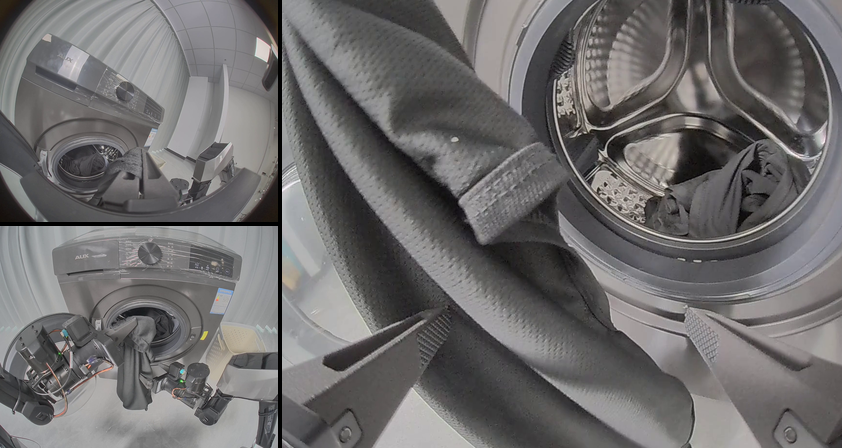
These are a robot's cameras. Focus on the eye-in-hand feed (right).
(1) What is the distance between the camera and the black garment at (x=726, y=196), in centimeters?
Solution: 33 centimeters
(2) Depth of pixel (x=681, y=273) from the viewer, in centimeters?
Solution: 28 centimeters
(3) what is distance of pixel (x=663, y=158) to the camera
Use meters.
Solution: 0.50 meters
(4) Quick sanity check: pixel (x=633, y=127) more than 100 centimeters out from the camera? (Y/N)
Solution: N
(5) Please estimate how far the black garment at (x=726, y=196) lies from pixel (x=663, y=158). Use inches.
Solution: 8 inches
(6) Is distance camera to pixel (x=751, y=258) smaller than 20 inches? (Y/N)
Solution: Y
